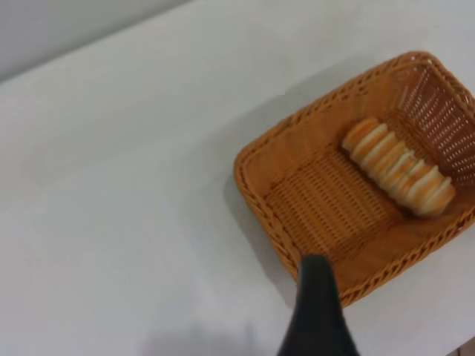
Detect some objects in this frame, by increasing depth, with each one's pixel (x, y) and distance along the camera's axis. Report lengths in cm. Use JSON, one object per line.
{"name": "bread loaf", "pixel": [417, 185], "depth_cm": 54.7}
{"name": "brown wicker basket", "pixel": [304, 191], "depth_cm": 58.7}

